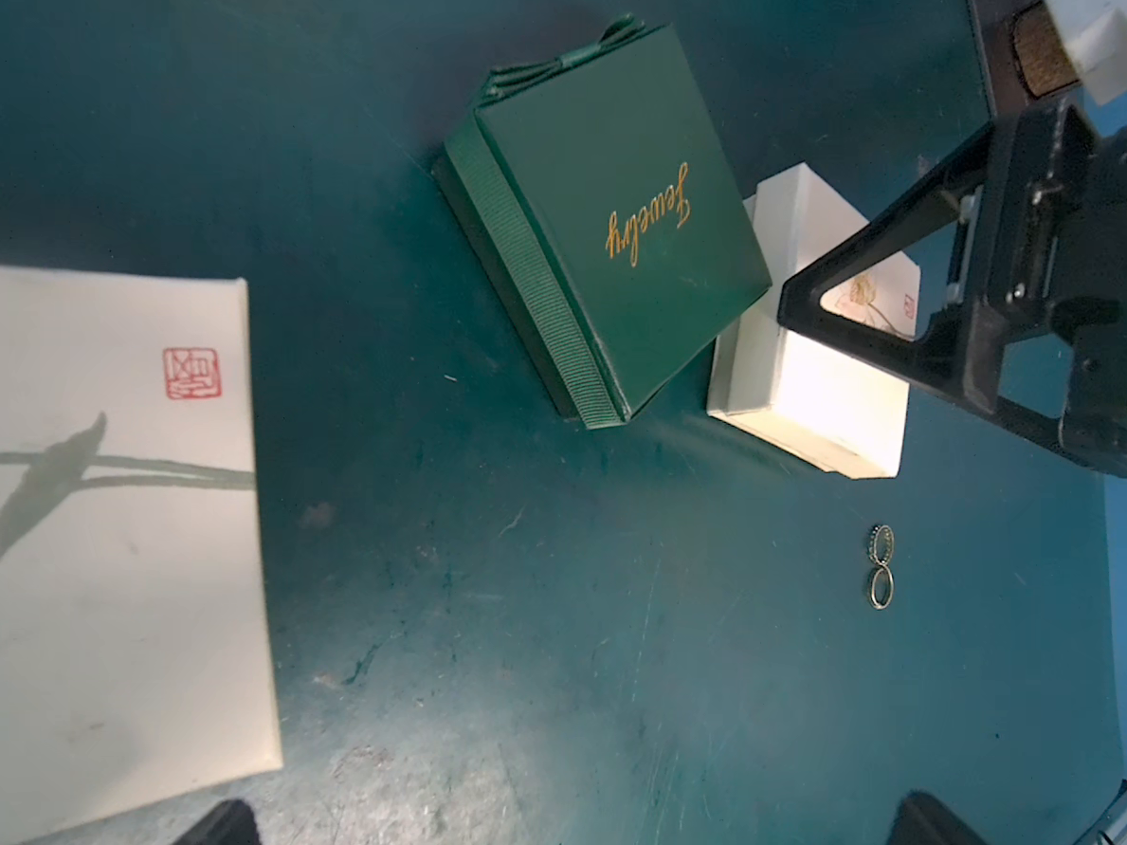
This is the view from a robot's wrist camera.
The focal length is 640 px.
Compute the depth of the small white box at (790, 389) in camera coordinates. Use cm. Approximately 22.0 cm.
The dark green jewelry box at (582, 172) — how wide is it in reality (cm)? Approximately 8.4 cm.
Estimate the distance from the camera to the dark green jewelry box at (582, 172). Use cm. Approximately 16.9 cm.
